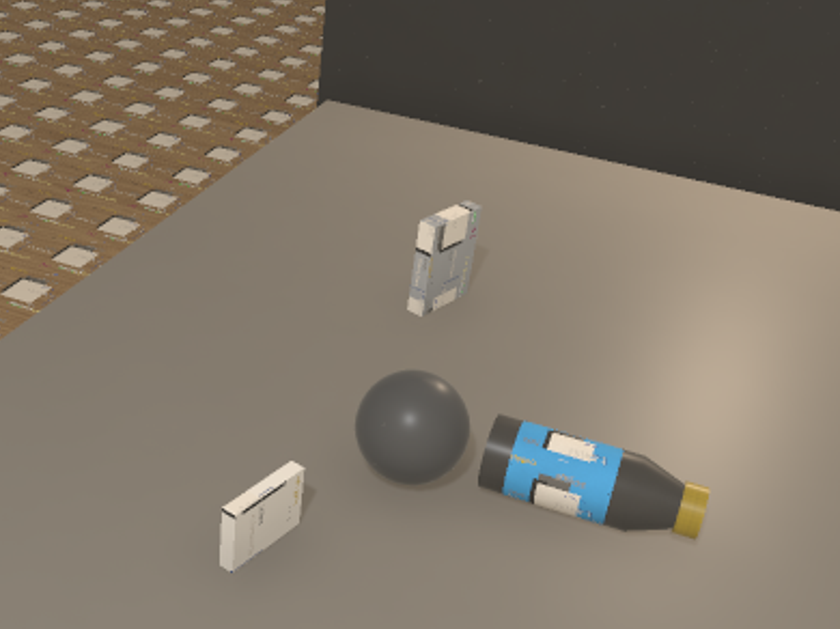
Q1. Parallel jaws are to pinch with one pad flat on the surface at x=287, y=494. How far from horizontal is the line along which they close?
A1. approximately 1 deg

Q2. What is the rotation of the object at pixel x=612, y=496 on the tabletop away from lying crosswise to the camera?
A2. approximately 18 deg

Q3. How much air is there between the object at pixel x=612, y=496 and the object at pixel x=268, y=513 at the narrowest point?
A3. approximately 4 inches

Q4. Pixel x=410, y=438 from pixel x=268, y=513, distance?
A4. approximately 4 inches

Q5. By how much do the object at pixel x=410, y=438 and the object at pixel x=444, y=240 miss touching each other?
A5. approximately 6 inches

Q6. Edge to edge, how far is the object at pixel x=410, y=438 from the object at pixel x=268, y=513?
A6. approximately 2 inches

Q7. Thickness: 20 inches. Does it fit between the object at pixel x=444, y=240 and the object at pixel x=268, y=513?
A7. no

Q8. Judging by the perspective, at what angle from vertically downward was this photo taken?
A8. approximately 61 deg

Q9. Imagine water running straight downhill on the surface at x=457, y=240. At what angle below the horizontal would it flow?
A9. approximately 90 deg

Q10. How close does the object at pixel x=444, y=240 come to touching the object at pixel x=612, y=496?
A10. approximately 7 inches

